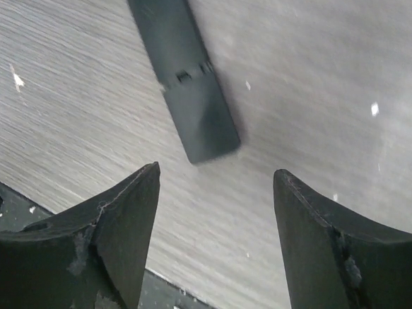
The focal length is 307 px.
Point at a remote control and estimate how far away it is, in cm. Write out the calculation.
Pixel: (178, 61)
Edges: (153, 68), (206, 48)
Size in pixels = sqrt((206 - 153)**2 + (68 - 48)**2) = 57 px
Physical size ~ 3.9 cm
Distance from the camera = focal length * physical size / size in pixels = 307 * 3.9 / 57 = 21.0 cm
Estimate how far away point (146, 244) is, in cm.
12.4
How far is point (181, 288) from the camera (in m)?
0.252
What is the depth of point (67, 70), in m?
0.242
